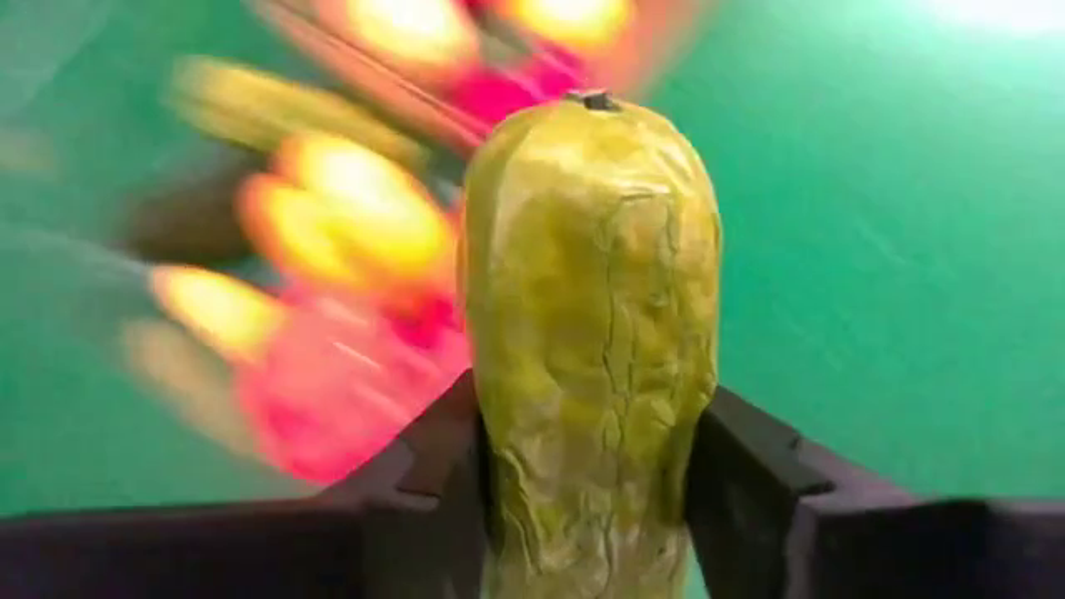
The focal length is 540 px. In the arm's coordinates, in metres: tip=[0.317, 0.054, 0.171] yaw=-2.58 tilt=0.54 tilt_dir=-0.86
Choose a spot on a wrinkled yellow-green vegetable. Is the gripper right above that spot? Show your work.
Wrinkled yellow-green vegetable: at (591, 300)
Going straight down, the gripper lands at: (594, 391)
Offset right in the picture ≈ -0.001 m
Offset up in the picture ≈ 0.012 m
Picture right, in the arm's axes = (cos(yaw), sin(yaw)) = (cos(-2.58), sin(-2.58)) = (-0.846, -0.533)
Picture up, in the arm's axes = (-sin(yaw), cos(yaw)) = (0.533, -0.846)
Move = offset right × picture right + offset up × picture up = -0.001 × (-0.846, -0.533) + 0.012 × (0.533, -0.846) = (0.007, -0.010) m
Target = tip + move = (0.317, 0.054) + (0.007, -0.010) = (0.324, 0.044) m
Length of the move = √(0.007² + (-0.010)²) = 0.012 m
Lined up (within 0.02 m)? 0.012 < 0.02, so yes
